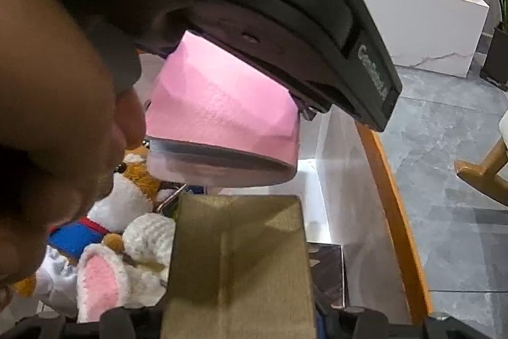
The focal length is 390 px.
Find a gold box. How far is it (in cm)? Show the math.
Location: (238, 279)
Opposite edges: (166, 292), (312, 291)
Size in the image = sqrt((312 - 166)^2 + (292 - 291)^2) = 146 px
Physical size ≈ 3.8 cm
Depth = focal length * physical size / size in the image = 390 * 3.8 / 146 = 10.2 cm
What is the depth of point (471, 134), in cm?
100.9
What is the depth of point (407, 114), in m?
1.054
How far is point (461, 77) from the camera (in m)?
1.222
